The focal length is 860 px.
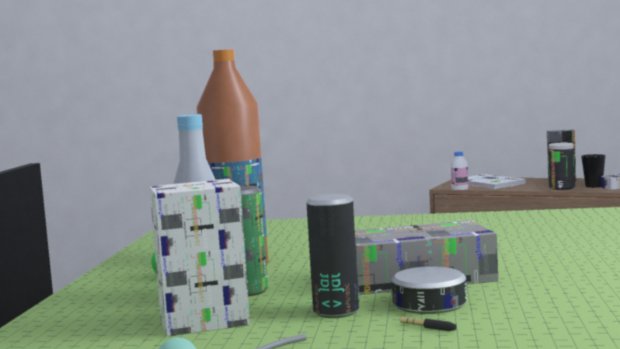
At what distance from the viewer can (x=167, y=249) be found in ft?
3.038

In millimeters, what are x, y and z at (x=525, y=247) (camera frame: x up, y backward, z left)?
(-106, -1256, -313)

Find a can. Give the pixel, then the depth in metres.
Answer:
(429, 290), 0.955 metres

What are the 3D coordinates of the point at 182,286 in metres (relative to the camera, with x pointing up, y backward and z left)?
(-0.122, -0.935, 0.138)

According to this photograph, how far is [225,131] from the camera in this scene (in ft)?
3.918

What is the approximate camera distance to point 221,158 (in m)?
1.200

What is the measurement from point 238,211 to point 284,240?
1.544 ft

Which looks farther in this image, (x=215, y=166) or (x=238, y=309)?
(x=215, y=166)

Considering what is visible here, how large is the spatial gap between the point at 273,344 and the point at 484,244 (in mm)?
333

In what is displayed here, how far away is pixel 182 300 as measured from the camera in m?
0.937

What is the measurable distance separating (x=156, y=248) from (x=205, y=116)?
0.291 metres

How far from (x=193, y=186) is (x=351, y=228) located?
0.598 feet

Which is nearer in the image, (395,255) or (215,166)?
(395,255)

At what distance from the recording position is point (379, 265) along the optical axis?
1.056m

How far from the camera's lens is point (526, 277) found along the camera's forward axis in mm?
1090

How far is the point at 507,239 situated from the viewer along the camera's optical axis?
51.94 inches

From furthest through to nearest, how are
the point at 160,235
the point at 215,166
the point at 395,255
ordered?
the point at 215,166
the point at 395,255
the point at 160,235

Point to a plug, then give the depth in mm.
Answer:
(430,323), 906 mm

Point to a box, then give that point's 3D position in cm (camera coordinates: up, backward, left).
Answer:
(425, 250), at (-9.4, -106.2, -14.2)

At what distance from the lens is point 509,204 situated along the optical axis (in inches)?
109.81
